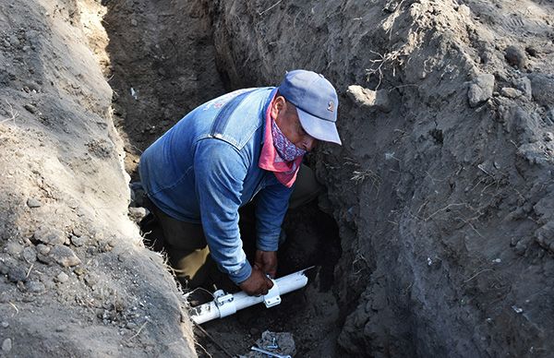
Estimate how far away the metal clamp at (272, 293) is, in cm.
437.5
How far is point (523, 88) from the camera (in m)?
3.736
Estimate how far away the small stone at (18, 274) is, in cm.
279.0
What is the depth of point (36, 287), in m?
2.797
